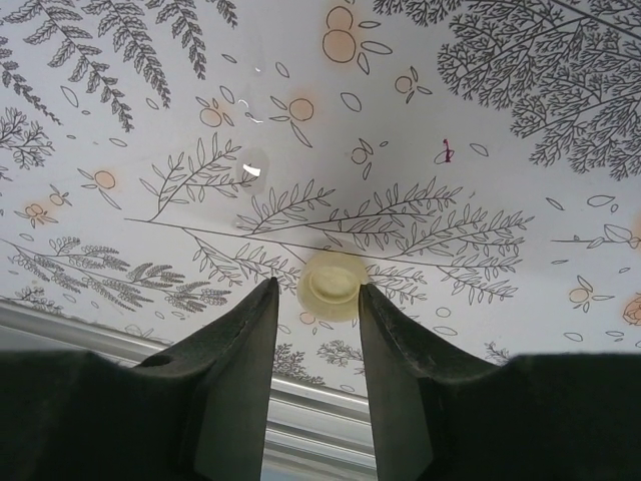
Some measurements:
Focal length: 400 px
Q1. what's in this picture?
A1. a dark two-fingered gripper is over a pale surface printed with leafy branches and small circles, with a small round yellowish object near its fingertips.

Q2. Can you tell me which is farther away, the point @ column 481, row 120 or pixel column 97, row 140?
A2. Pixel column 97, row 140.

Q3. Pixel column 619, row 338 is how far from the camera? Give it in centimetres. Roughly is fine. Write numbers in words.
A3. Seventeen centimetres.

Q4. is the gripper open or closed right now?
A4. it's open, with a clear gap between the two fingers.

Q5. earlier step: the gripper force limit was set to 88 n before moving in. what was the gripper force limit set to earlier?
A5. it was set to 88 n.

Q6. What's the additional depth of pixel column 346, row 331 compared with pixel column 228, row 327? Give it in centimetres. Roughly is fine. Write numbers in words.
A6. Nine centimetres.

Q7. I want to know how far pixel column 342, row 72 is from the camera. Give it in centimetres. Roughly is fine. Write numbers in words.
A7. Thirteen centimetres.

